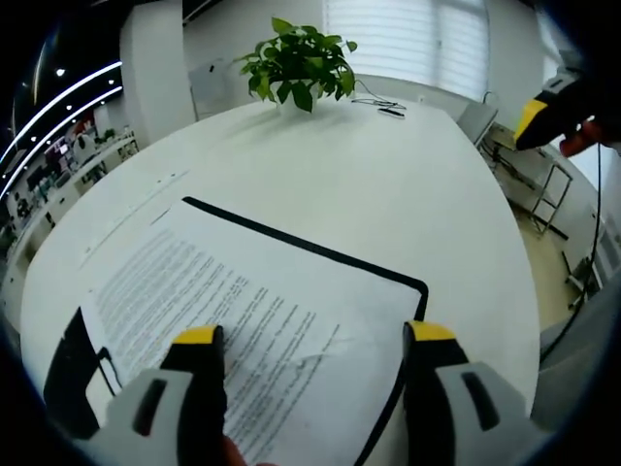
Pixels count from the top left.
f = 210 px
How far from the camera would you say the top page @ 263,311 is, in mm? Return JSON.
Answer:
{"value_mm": 130}
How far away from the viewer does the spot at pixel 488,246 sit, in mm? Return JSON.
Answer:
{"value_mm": 172}
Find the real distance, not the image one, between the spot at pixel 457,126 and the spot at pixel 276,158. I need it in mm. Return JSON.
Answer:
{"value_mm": 872}
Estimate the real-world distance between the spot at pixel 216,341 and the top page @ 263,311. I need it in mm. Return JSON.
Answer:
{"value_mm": 47}
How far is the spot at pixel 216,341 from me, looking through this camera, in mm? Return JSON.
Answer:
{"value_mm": 85}
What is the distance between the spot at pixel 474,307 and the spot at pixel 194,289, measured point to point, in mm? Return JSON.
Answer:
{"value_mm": 236}
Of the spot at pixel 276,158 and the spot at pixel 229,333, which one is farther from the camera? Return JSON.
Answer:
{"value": "spot at pixel 276,158"}
